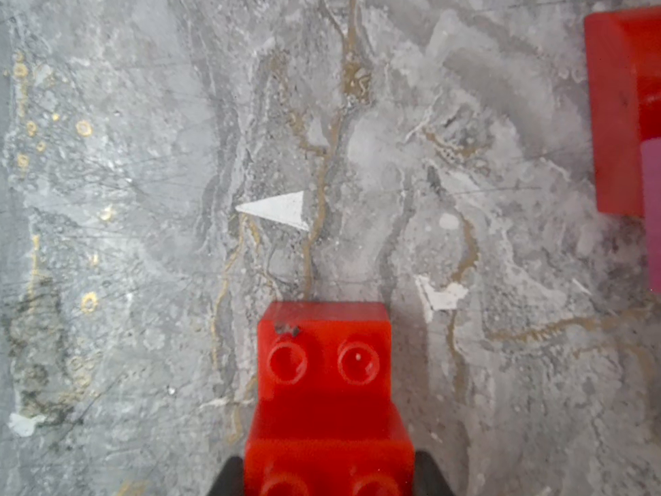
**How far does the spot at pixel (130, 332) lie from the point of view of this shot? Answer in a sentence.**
From where the picture was taken, the spot at pixel (130, 332) is about 13.0 centimeters away.

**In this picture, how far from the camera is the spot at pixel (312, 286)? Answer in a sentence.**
From the viewpoint of this photo, the spot at pixel (312, 286) is 12.7 centimeters away.

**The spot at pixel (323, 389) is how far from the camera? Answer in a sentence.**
As far as I can tell, the spot at pixel (323, 389) is 10.3 centimeters from the camera.

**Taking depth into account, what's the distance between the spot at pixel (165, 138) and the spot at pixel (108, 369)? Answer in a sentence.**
The distance separating the spot at pixel (165, 138) and the spot at pixel (108, 369) is roughly 6.3 centimeters.

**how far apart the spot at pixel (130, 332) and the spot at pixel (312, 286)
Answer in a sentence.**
The estimated distance from the spot at pixel (312, 286) to the spot at pixel (130, 332) is 5.3 centimeters.

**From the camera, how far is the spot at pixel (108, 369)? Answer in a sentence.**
The camera is separated from the spot at pixel (108, 369) by 13.2 centimeters.

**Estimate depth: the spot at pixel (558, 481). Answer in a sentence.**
The picture puts the spot at pixel (558, 481) at a depth of 13.0 centimeters.

